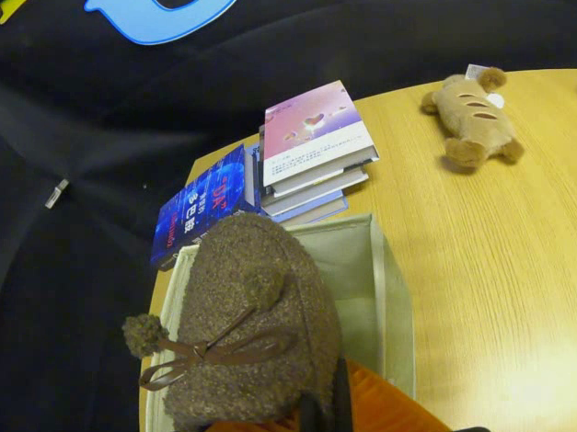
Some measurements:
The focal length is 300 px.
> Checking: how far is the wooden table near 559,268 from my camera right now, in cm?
23.8
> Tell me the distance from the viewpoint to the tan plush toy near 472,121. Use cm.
35.3
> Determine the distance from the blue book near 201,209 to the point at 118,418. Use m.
0.743
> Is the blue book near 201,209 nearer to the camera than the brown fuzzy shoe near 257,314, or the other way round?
brown fuzzy shoe
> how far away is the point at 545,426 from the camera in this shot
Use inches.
5.5
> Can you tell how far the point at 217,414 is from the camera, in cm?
8.3
